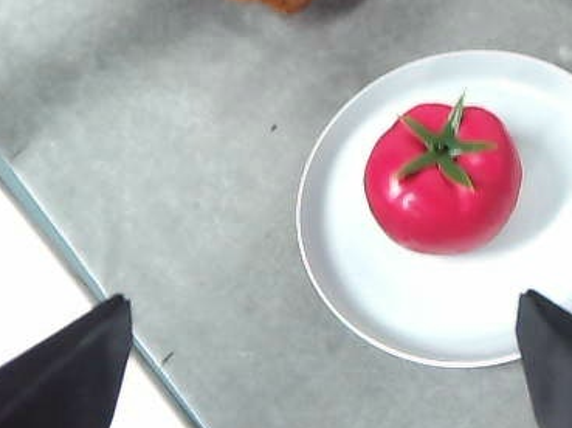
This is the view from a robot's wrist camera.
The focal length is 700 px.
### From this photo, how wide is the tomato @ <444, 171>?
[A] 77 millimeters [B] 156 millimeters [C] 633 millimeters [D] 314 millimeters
A

